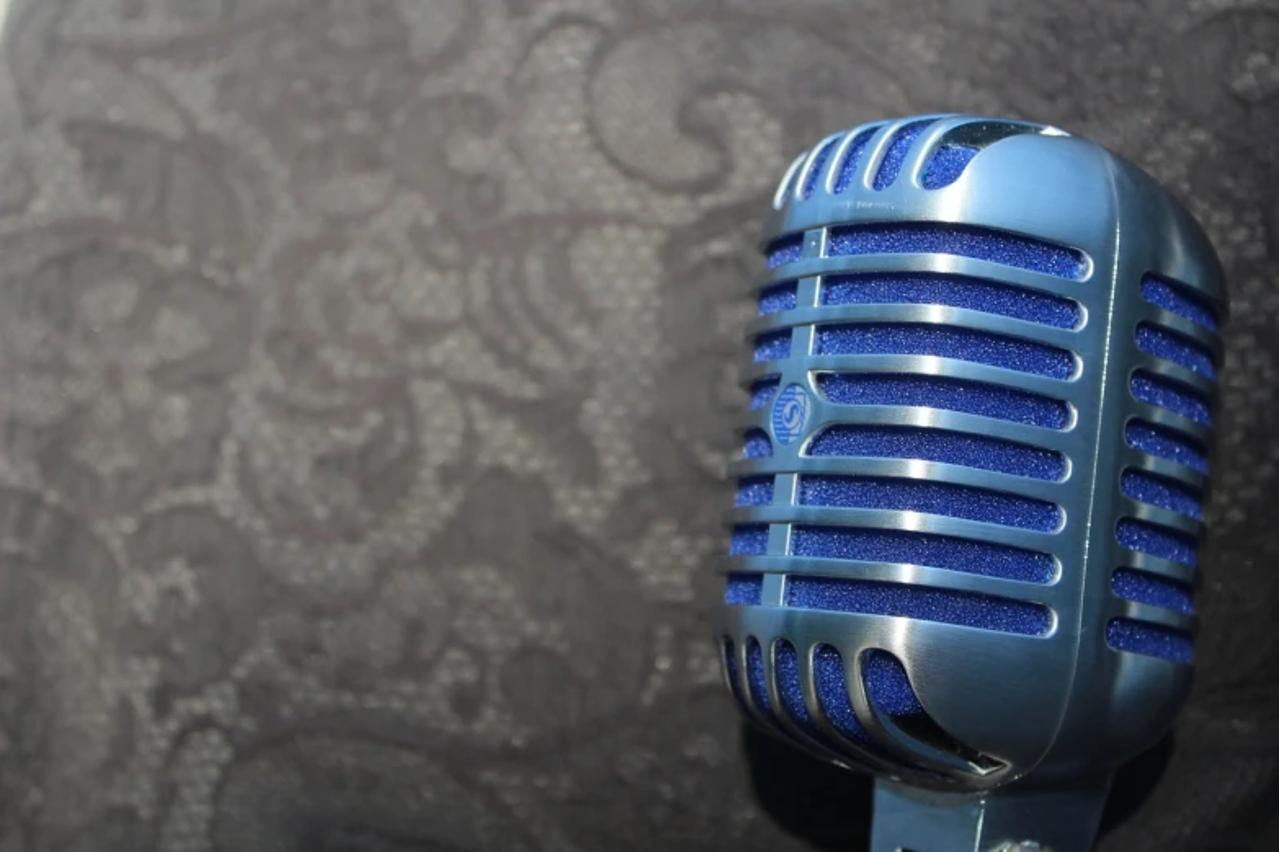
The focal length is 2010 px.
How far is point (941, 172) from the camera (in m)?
0.361
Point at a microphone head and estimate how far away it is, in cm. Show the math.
Position in the image: (971, 454)
Edges: (946, 787), (995, 121)
Size in pixels = sqrt((995 - 946)^2 + (787 - 121)^2) = 668 px
True size: about 11.9 cm
Depth = focal length * true size / size in pixels = 2010 * 11.9 / 668 = 35.8 cm
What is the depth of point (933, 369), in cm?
35.0
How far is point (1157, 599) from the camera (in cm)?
36.9
